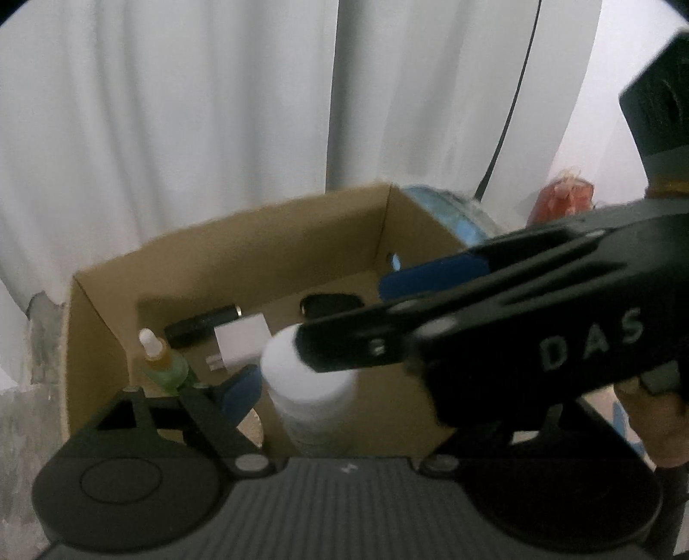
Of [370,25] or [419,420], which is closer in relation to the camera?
[419,420]

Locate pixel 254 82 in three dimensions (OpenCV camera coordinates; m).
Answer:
(-0.266, -0.590, 0.740)

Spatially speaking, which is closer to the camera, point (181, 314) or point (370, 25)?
point (181, 314)

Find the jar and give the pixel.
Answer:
[308, 379]

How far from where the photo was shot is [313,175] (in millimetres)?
1009

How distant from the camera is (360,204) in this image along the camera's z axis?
0.337 metres

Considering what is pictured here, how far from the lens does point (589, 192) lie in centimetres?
112.0

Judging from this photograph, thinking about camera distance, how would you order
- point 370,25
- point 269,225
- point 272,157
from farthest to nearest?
point 272,157, point 370,25, point 269,225

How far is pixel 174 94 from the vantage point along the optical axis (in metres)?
0.670

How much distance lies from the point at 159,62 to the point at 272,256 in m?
0.765

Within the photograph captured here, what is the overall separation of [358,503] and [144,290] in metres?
0.275

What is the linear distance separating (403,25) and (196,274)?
3.056 feet

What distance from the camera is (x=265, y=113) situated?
826mm

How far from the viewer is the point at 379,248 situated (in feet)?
1.303

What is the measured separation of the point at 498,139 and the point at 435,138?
0.334m

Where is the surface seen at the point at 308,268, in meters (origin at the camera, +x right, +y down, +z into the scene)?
(-0.044, -0.025, 0.354)

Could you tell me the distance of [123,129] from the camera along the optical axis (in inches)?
26.02

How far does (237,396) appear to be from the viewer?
0.108 m
